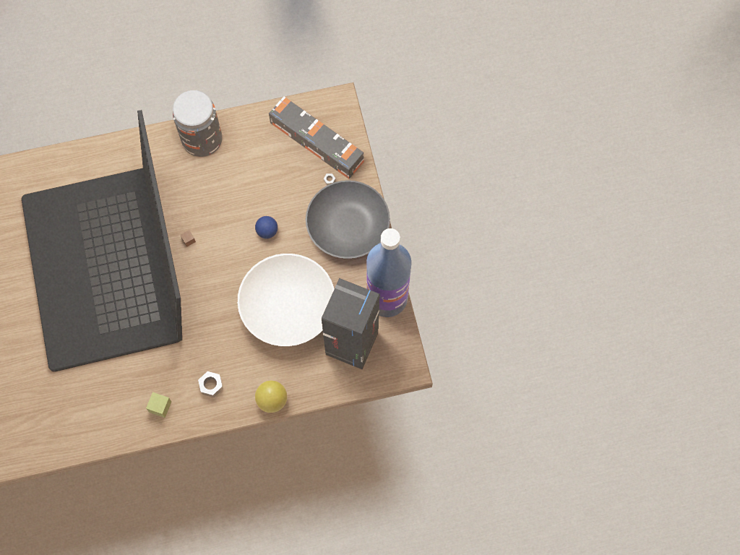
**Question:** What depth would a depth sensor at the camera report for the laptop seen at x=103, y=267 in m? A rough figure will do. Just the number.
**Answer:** 2.1

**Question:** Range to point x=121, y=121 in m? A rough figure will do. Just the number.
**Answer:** 3.0

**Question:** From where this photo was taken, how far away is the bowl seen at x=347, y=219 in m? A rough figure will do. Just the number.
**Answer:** 2.1

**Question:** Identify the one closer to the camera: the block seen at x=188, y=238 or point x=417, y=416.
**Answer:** block seen at x=188, y=238

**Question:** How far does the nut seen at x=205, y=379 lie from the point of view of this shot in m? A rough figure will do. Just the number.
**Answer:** 2.0

